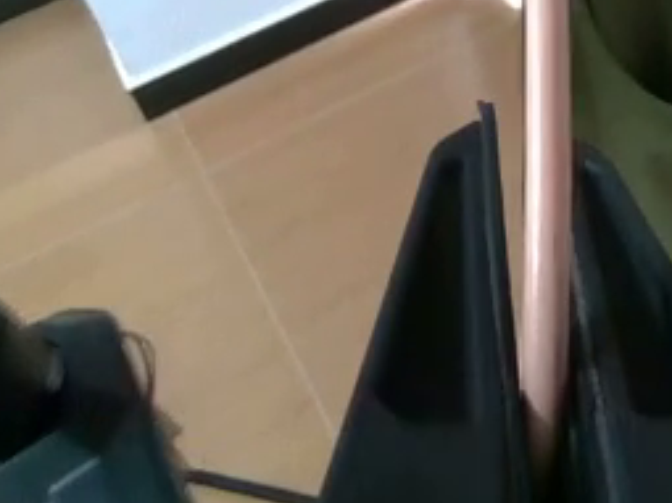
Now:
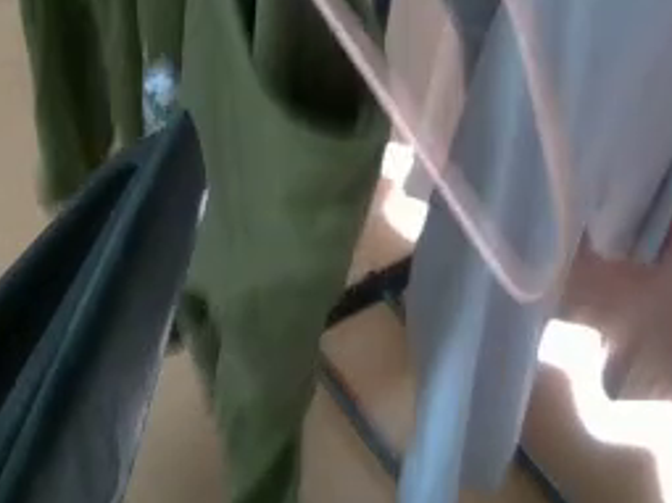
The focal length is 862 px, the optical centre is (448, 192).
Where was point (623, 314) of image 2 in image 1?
out of view
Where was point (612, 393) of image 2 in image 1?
out of view
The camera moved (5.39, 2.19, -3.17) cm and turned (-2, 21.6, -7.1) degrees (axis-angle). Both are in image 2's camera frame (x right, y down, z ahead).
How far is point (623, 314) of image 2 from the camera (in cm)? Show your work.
In image 1: out of view, so can't triangulate
Depth by eye: about 112.7 cm
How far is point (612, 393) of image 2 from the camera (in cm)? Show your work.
In image 1: out of view, so can't triangulate
Depth by eye: about 119.9 cm
